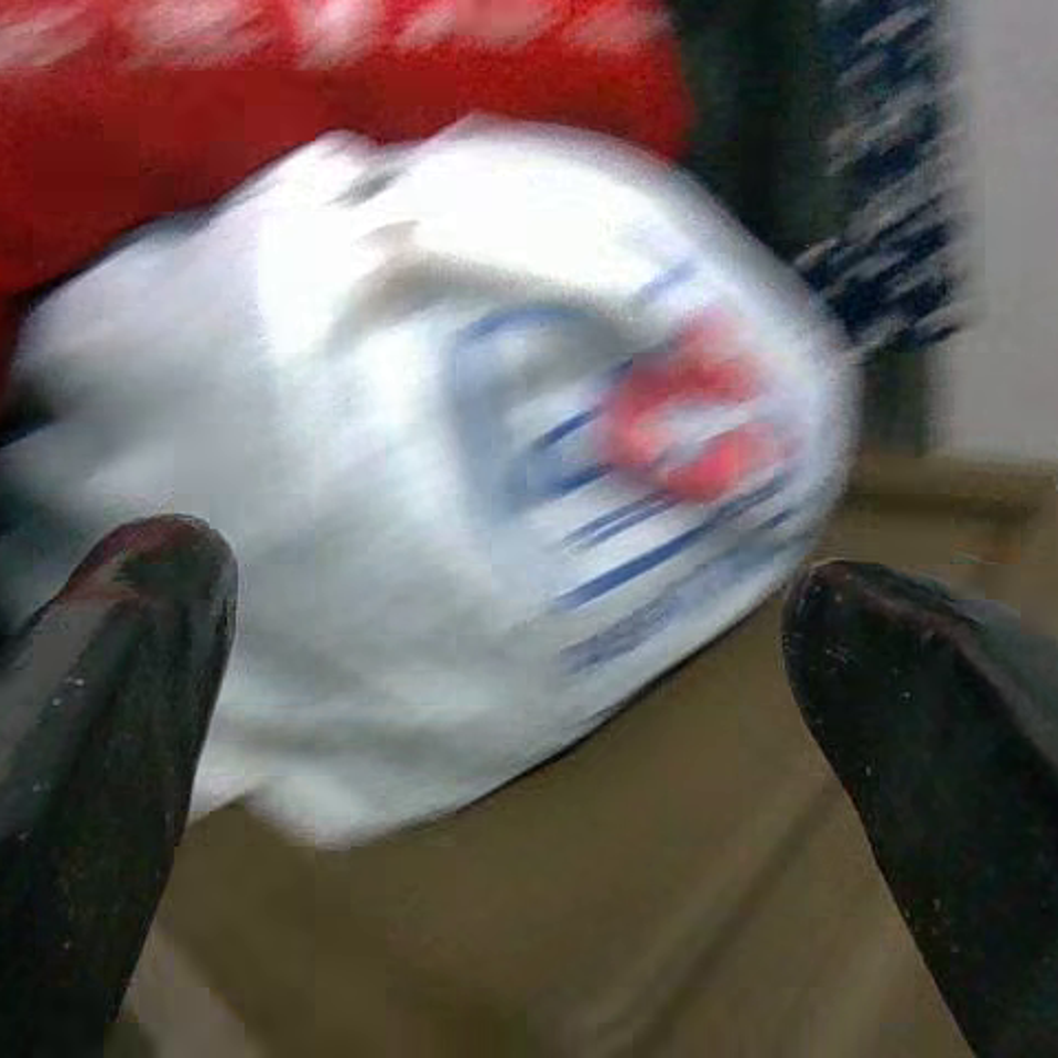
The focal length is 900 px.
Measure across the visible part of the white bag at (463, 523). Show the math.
True size ≈ 22.6 cm
Edges: (225, 202), (606, 715)
Apparent size = √((606 − 225)² + (715 − 202)²) = 639 px
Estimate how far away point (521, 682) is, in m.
0.284
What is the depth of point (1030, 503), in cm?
35.4
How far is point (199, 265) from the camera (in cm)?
30.9
